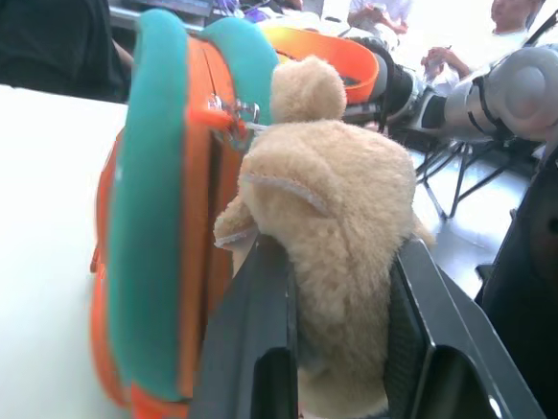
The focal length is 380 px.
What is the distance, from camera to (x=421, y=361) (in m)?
0.060

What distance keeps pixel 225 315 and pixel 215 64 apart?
93 mm

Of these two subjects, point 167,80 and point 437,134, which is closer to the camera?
point 167,80

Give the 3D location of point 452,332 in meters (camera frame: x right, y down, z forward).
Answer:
(0.028, 0.020, 0.060)

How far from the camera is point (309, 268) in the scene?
0.230 feet

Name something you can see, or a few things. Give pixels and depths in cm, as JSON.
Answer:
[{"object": "plush", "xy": [337, 221], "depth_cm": 7.2}]

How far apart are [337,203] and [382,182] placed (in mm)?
12

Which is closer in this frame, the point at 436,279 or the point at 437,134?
the point at 436,279

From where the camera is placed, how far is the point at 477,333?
6.1cm

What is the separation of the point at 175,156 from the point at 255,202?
0.131ft

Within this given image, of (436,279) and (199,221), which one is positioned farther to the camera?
(199,221)

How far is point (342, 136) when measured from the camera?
8.4cm

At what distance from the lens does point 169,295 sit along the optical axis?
0.108 m

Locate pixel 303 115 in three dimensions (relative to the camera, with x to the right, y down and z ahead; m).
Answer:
(0.006, -0.024, 0.095)

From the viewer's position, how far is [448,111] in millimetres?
405

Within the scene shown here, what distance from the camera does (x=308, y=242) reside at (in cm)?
7.1

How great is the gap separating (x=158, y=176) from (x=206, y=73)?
0.039 meters

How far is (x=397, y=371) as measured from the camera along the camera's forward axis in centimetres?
6.7
